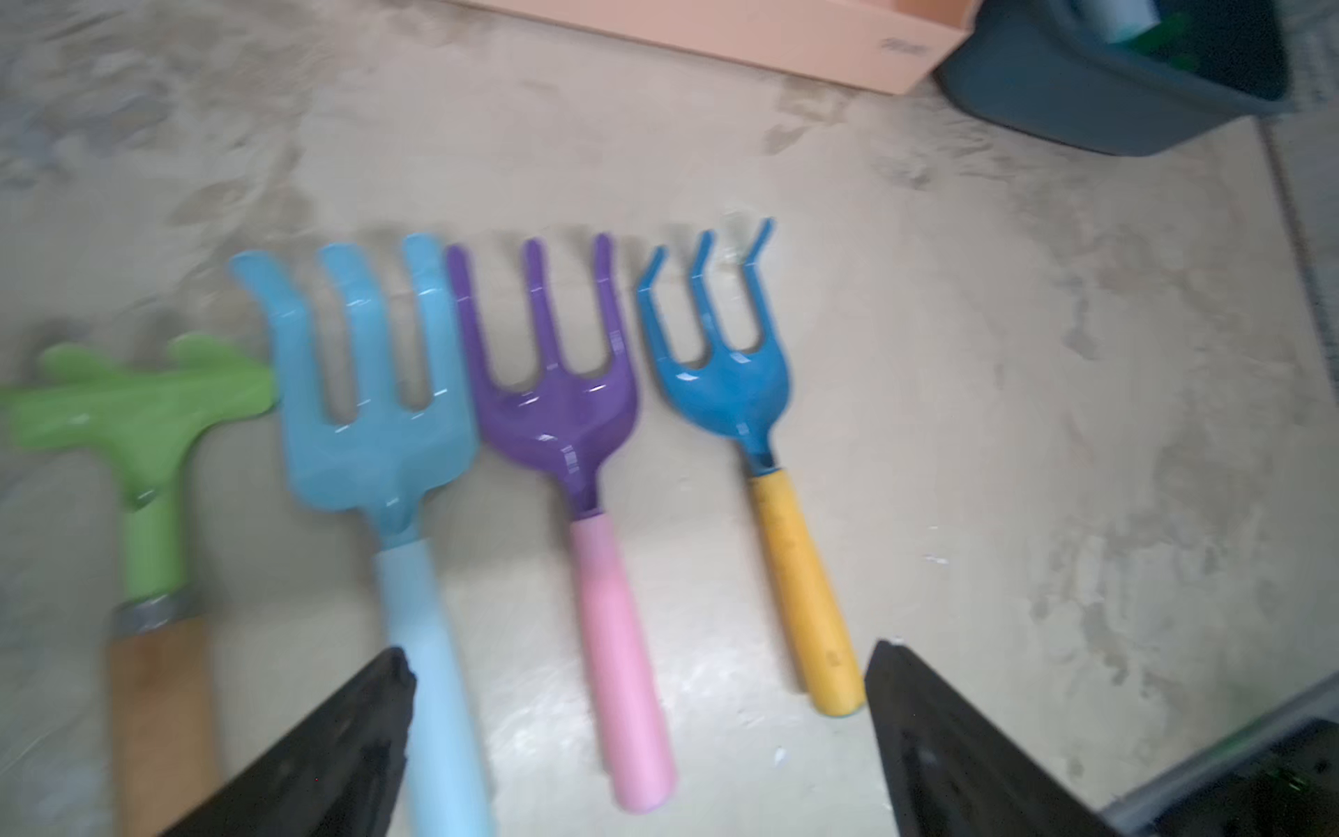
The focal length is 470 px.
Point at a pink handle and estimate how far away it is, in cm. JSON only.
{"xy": [634, 736], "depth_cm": 17.3}
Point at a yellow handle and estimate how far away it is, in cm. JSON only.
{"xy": [811, 614], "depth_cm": 20.3}
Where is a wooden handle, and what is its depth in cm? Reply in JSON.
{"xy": [164, 751], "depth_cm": 13.5}
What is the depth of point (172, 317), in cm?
16.8
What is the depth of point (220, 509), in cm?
16.3
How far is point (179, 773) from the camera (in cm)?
13.6
